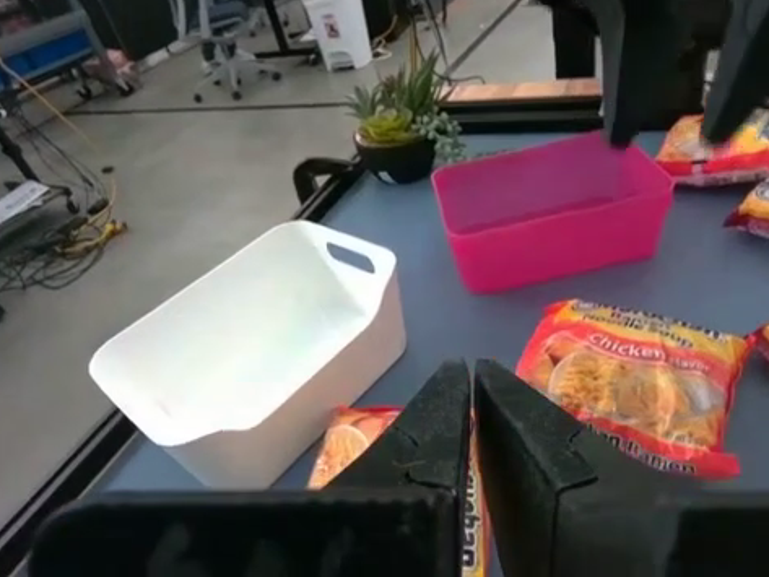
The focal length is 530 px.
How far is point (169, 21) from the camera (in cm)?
491.7
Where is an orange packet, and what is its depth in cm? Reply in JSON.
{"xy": [358, 425], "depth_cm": 32.8}
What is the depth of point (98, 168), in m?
3.273
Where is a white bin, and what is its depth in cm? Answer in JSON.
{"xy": [264, 348], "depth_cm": 44.1}
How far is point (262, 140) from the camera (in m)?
3.119
